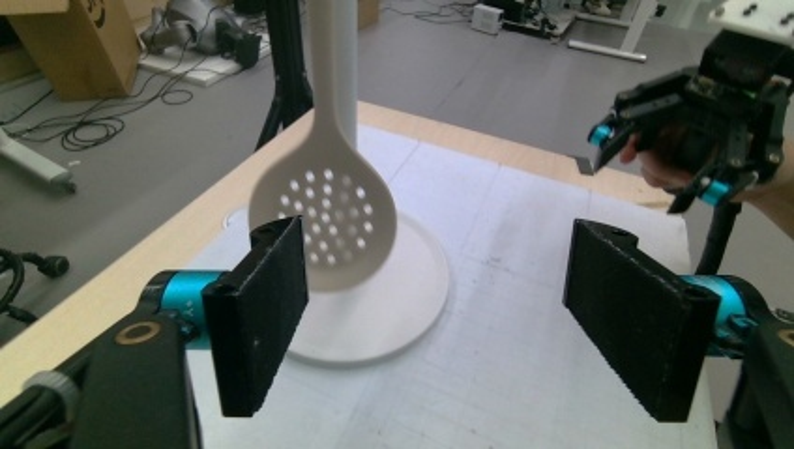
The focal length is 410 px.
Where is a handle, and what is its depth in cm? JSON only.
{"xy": [338, 105], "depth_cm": 27.5}
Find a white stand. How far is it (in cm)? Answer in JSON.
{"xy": [602, 49], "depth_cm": 269.3}
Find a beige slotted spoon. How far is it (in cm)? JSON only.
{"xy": [321, 184], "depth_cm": 28.3}
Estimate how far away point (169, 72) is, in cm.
207.1
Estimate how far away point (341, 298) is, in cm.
39.1
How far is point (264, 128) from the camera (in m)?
1.43
